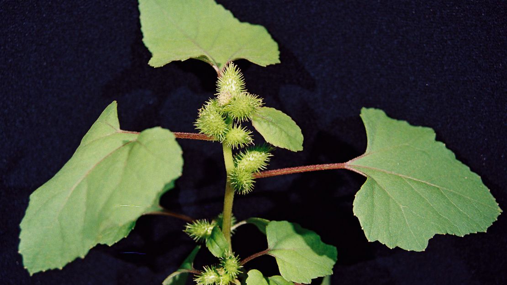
**Question:** How far into the scene is the broad green leaf at (98, 193), counting from the camera, in centimetres? Just the number.
**Answer:** 25.8

**Question:** Can you estimate how wide the spiny bur at (229, 84) actually is, in centimetres? Just the number.
**Answer:** 1.5

**Question:** Estimate depth: the reddish stem at (302, 169). [centimetres] Just the number.
**Answer:** 30.0

**Question:** Measure the width of the reddish stem at (302, 169) from the image. [centimetres] Just the number.
**Answer:** 0.3

